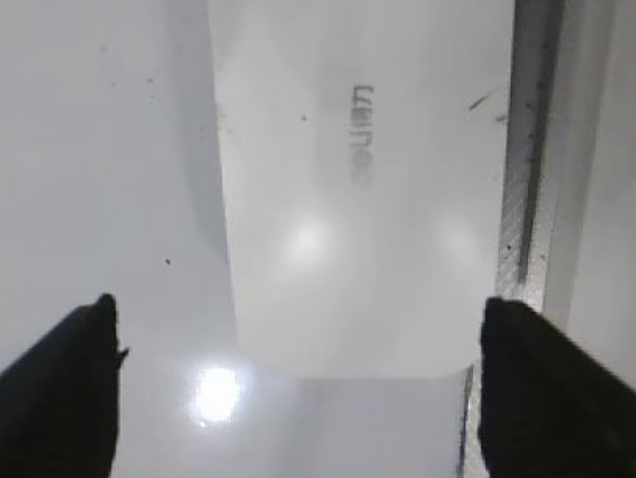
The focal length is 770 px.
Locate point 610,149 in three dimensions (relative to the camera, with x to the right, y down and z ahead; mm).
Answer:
(78, -24, 206)

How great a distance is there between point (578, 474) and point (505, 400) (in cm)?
2.3

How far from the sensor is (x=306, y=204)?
0.623 feet

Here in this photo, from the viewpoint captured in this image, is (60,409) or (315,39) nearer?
(60,409)

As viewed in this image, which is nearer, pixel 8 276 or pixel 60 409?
pixel 60 409

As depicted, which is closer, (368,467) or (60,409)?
(60,409)

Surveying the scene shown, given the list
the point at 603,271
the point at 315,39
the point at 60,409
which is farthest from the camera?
the point at 603,271

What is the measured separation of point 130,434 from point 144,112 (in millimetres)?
110

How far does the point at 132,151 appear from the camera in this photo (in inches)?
8.20

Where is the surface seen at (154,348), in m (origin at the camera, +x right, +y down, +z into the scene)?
(-0.050, 0.034, 0.238)

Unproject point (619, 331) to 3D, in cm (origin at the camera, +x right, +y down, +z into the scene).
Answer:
(8.9, 2.7, 23.1)

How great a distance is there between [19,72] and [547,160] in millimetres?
142

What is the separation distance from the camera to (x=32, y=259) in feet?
0.738

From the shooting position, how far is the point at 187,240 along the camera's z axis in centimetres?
22.1

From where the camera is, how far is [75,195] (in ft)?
0.706

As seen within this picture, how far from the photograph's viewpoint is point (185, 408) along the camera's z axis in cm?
24.7

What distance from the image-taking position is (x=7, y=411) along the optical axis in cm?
8.6

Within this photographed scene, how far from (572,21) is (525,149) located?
0.035 meters

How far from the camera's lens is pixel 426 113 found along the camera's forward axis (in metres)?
0.179

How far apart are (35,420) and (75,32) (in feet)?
0.439

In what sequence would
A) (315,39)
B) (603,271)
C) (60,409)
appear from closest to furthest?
(60,409) → (315,39) → (603,271)

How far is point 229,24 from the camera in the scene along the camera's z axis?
0.566 ft

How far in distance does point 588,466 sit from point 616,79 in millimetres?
140
